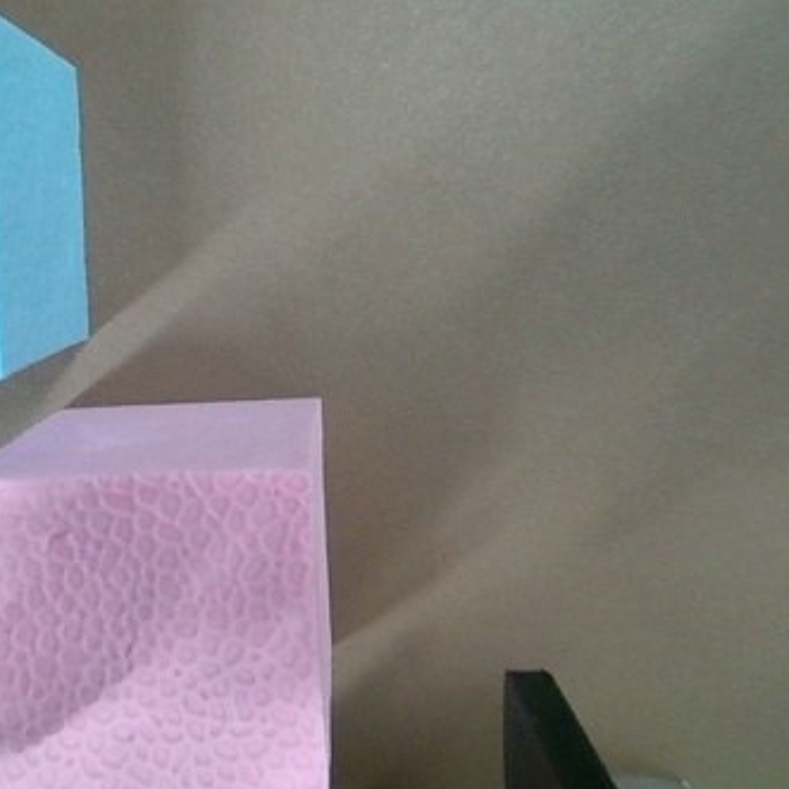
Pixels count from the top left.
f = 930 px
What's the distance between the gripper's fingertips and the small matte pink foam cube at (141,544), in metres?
0.036 metres

